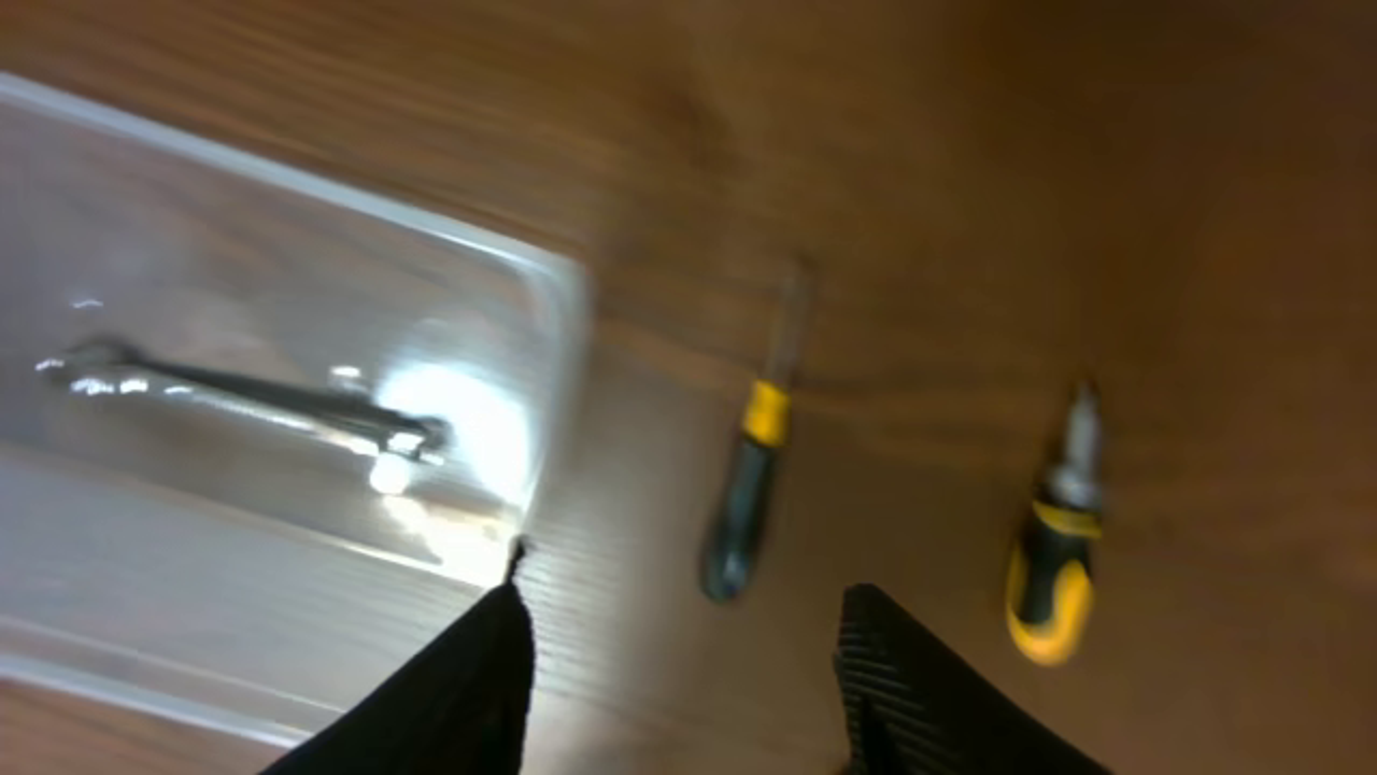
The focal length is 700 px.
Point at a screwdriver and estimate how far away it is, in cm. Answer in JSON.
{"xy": [739, 519], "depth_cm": 29.9}
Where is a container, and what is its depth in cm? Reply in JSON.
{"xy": [293, 347], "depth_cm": 30.1}
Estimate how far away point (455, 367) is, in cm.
30.1
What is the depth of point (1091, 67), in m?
0.266
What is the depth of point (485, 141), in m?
0.278
